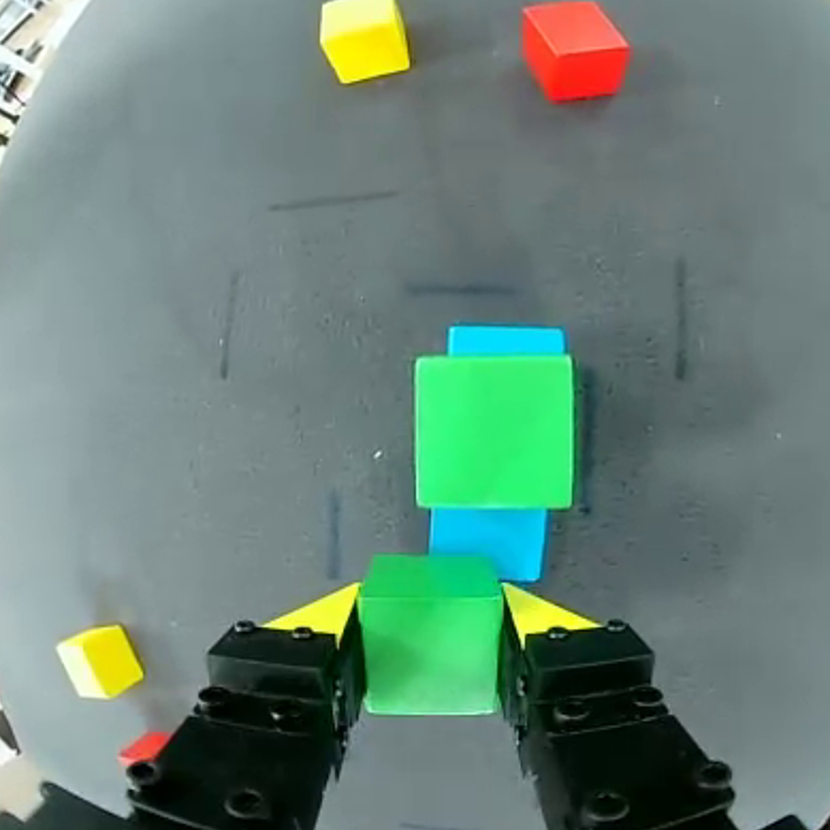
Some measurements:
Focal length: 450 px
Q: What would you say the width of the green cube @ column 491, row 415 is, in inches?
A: 1
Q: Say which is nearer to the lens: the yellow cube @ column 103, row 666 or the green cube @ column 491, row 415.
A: green cube
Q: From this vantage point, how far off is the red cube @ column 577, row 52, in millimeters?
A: 109
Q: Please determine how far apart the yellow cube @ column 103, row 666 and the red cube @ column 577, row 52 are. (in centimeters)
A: 32
